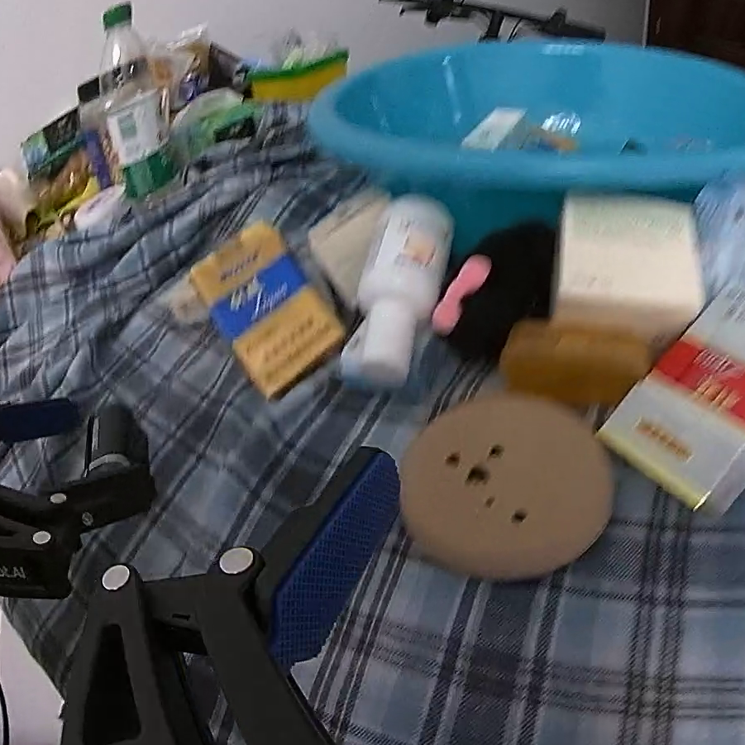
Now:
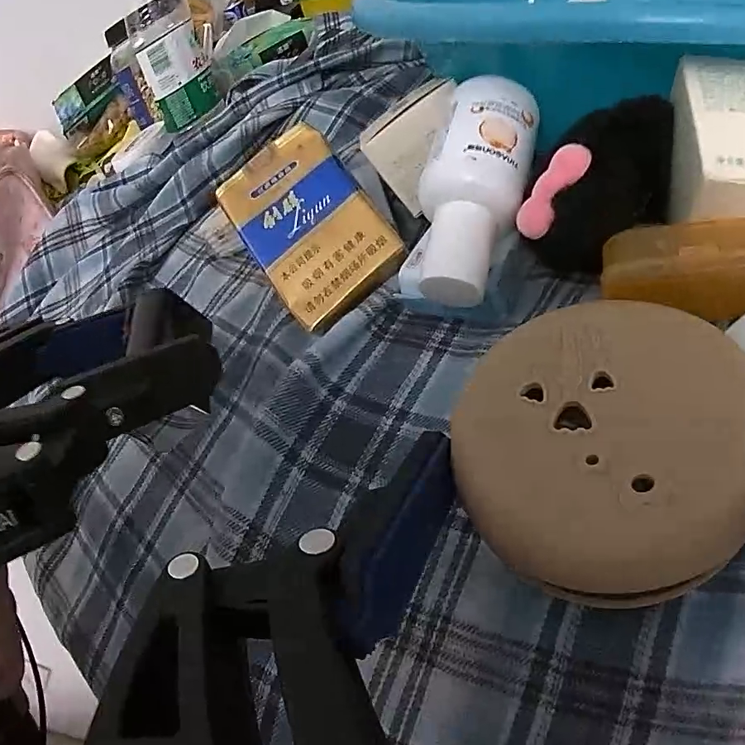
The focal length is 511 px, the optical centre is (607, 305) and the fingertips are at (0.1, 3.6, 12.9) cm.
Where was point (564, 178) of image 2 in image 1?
[470, 285]
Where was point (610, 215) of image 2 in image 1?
[507, 313]
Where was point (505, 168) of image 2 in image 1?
[426, 274]
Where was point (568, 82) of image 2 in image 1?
[478, 202]
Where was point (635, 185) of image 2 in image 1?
[530, 285]
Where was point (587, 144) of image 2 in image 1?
[491, 255]
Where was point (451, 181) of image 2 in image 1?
[383, 283]
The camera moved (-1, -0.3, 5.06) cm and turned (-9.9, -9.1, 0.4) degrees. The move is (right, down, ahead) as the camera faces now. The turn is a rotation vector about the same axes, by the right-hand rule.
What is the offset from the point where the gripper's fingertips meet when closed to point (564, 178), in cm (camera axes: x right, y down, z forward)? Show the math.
In image 1: (470, 285)
Lens distortion: too large to triangulate
Depth ≈ 15.5 cm
Right of the camera = (x - centre x) * depth / focal length = (564 - 607) * 15.5 / 511 = -1.3 cm
Down from the camera = (y - centre y) * depth / focal length = (178 - 305) * 15.5 / 511 = -3.9 cm
Offset = (right, down, depth) - fingertips = (-1.3, -3.9, 15.5) - (0.1, 3.6, 12.9) = (-1.4, -7.5, 2.6) cm
Would closing now pinch that exact spot? no
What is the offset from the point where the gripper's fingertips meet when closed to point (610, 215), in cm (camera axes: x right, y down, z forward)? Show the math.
In image 1: (507, 313)
Lens distortion: too large to triangulate
Depth ≈ 16.0 cm
Right of the camera = (x - centre x) * depth / focal length = (610 - 607) * 16.0 / 511 = 0.1 cm
Down from the camera = (y - centre y) * depth / focal length = (215 - 305) * 16.0 / 511 = -2.8 cm
Offset = (right, down, depth) - fingertips = (0.1, -2.8, 16.0) - (0.1, 3.6, 12.9) = (0.0, -6.4, 3.1) cm
Would closing now pinch that exact spot? no
